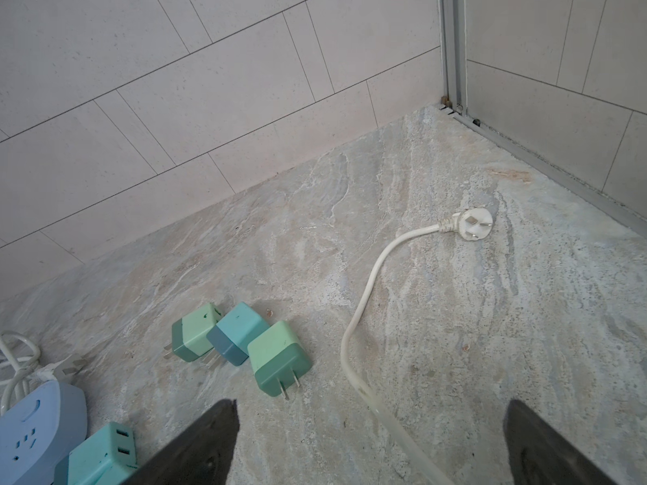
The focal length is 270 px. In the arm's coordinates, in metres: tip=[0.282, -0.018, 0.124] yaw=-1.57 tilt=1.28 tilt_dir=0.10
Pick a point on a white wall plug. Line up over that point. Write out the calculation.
White wall plug: pixel (475, 223)
Where the gripper would land: (417, 480)
Error right in the image ≈ 0.087 m
Error up in the image ≈ 0.178 m
Image right, in the arm's axes = (cos(yaw), sin(yaw)) = (cos(-1.57), sin(-1.57)) = (0.001, -1.000)
Image up, in the arm's axes = (-sin(yaw), cos(yaw)) = (1.000, 0.001)
Move = error right × image right + error up × image up = 0.087 × (0.001, -1.000) + 0.178 × (1.000, 0.001) = (0.178, -0.087) m
Goal = tip + move = (0.282, -0.018) + (0.178, -0.087) = (0.460, -0.105) m
Distance to move = √(0.178² + (-0.087)²) = 0.198 m
Lined up to begin with (within 0.02 m)? 0.198 ≥ 0.02, so no
